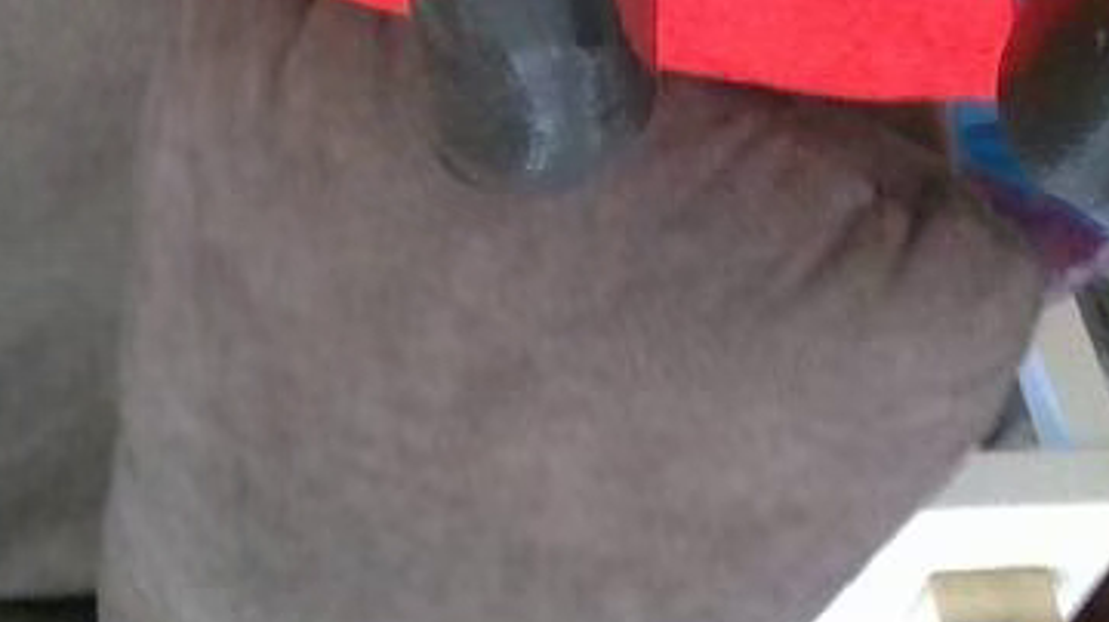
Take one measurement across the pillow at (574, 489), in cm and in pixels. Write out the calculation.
Real span ≈ 25.1 cm
Edge pixels: (125, 389), (867, 555)
Span in the image = √((867 - 125)² + (555 - 389)²) = 760 px
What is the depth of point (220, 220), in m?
0.33
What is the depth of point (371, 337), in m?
0.32
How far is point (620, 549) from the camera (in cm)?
35.5
